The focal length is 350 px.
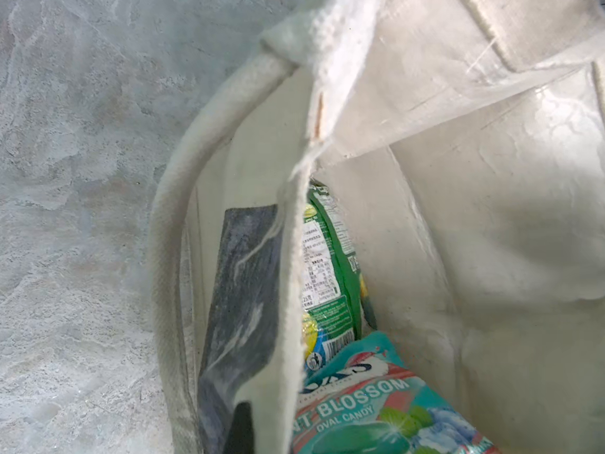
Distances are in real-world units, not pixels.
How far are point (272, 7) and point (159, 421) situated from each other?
47.1 cm

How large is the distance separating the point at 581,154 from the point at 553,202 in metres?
0.033

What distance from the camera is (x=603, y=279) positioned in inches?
9.95

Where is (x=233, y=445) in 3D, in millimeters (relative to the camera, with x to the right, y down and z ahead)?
(-15, 43, 74)

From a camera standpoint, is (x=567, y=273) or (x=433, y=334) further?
(x=433, y=334)

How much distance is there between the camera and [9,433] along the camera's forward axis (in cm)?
23.0

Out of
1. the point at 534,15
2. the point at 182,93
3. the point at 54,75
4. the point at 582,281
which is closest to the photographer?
the point at 534,15

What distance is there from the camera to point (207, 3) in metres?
0.414

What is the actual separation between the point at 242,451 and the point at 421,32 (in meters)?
0.143

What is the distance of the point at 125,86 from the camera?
33.5 cm

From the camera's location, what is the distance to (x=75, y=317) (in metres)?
0.267

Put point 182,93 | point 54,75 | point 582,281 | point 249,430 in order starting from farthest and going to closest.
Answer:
point 182,93 > point 54,75 > point 582,281 > point 249,430

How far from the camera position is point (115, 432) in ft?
0.866

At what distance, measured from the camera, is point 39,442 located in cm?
23.8

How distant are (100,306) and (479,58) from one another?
0.298 meters

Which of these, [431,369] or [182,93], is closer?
[431,369]

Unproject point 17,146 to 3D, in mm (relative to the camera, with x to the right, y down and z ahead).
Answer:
(-247, -65, 272)

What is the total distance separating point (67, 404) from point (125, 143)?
214mm

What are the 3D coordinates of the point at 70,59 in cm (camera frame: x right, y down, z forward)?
(-22.7, -15.3, 31.2)

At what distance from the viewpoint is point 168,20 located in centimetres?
38.0

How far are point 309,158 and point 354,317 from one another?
233 mm

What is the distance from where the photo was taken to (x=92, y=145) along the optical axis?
30.4cm

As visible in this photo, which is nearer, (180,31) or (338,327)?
(338,327)
